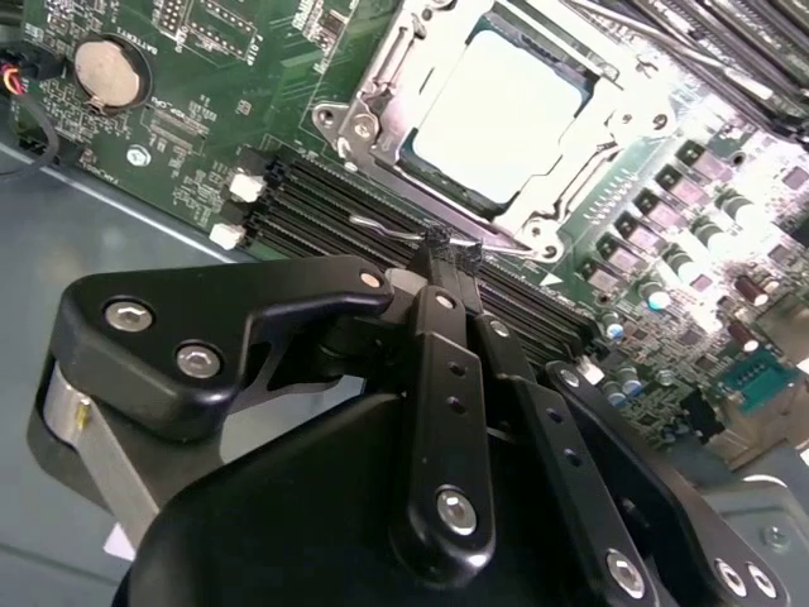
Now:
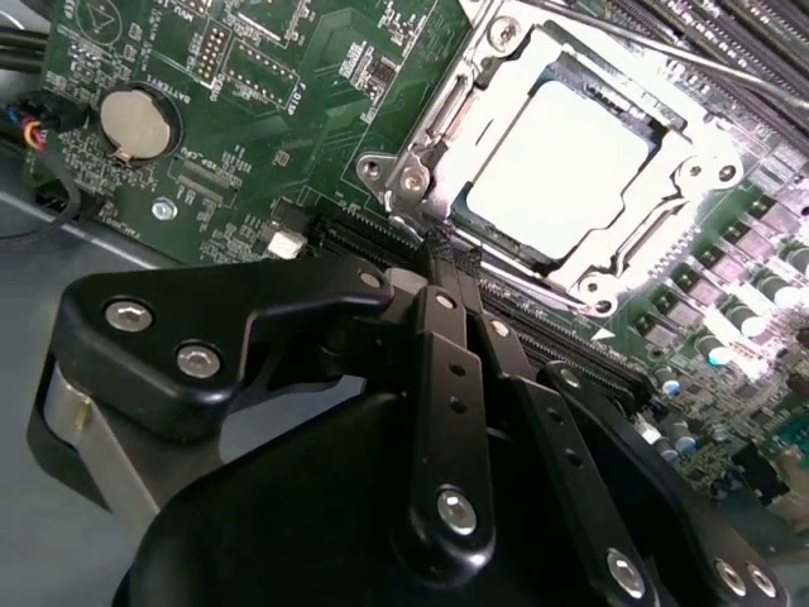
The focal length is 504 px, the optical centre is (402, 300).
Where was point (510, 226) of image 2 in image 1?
[455, 172]
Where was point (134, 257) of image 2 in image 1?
[113, 201]
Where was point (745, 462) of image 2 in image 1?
[689, 405]
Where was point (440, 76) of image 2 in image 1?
[385, 27]
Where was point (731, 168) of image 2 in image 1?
[663, 117]
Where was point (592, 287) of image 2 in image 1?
[535, 232]
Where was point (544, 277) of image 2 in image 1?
[490, 222]
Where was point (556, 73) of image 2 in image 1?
[492, 24]
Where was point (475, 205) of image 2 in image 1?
[422, 151]
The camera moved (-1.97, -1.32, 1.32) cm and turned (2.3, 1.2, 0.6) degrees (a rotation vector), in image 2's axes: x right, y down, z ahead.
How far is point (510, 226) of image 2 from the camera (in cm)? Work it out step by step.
In image 1: (455, 172)
Lens distortion: small
With the camera's turn undone = (455, 172) rotated by (-2.3, -1.2, -0.6) degrees = (443, 193)
Parallax in x = 443 - 510 = -67 px
Pixels from centre = 443 - 402 = 41 px
Depth = (focal length * move right - pixels from centre * move ahead) / parallax = (504 * (-1.97) - 41 * 1.32) / (-67) = (-992.88 - 54.12) / (-67) = -1047 / (-67) = 15.6 cm
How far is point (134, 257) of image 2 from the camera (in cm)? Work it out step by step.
In image 1: (113, 201)
Lens distortion: small
With the camera's turn undone = (113, 201) rotated by (-2.3, -1.2, -0.6) degrees = (100, 224)
Parallax in x = 100 - 134 = -34 px
Pixels from centre = 100 - 402 = -302 px
Depth = (focal length * move right - pixels from centre * move ahead) / parallax = (504 * (-1.97) - (-302) * 1.32) / (-34) = (-992.88 - (-398.64)) / (-34) = -594.24 / (-34) = 17.5 cm
